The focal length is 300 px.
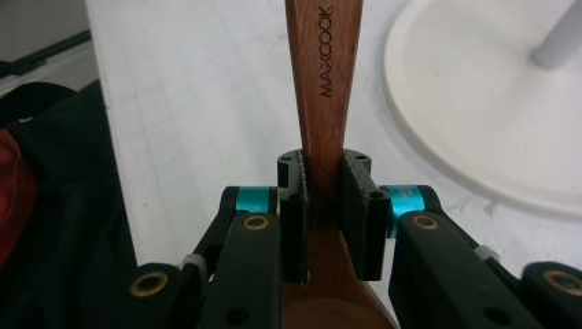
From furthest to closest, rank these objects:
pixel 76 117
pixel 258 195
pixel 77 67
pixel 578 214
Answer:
pixel 77 67 → pixel 76 117 → pixel 578 214 → pixel 258 195

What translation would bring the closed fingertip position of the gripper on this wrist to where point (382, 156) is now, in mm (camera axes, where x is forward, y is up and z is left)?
(79, 11, -50)

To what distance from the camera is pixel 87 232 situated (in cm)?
29.5

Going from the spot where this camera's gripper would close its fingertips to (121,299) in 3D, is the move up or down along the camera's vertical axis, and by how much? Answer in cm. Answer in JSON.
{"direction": "down", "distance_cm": 1.6}

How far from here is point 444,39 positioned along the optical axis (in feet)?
0.675

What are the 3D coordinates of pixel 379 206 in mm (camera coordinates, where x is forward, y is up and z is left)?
(73, -10, -22)

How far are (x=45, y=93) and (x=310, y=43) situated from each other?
59.9cm

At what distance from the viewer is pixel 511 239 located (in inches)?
6.28

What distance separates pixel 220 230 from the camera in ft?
0.247

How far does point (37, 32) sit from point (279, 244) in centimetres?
205.4

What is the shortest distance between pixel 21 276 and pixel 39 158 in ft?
0.451

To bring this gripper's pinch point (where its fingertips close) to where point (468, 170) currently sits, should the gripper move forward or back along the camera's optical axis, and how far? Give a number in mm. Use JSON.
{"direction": "forward", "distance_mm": 53}

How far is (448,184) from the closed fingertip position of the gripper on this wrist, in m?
0.107

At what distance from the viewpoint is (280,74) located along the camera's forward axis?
0.235 m

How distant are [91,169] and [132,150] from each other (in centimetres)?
16.1

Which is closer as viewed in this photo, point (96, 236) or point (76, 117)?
point (96, 236)

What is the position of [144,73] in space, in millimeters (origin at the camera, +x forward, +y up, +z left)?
(260, 80, 128)

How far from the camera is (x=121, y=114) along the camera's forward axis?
0.798 feet

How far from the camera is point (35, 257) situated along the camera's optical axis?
279 mm

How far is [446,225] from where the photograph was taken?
0.217 ft

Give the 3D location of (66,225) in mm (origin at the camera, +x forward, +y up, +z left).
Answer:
(297, -62, 225)

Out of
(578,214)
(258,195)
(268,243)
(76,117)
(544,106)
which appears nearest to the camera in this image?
(268,243)

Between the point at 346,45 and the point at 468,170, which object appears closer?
the point at 346,45

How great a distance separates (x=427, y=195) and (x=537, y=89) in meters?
0.156

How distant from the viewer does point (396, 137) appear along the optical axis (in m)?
0.196

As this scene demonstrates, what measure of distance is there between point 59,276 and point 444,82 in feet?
1.158

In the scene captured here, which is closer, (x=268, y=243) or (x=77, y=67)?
(x=268, y=243)
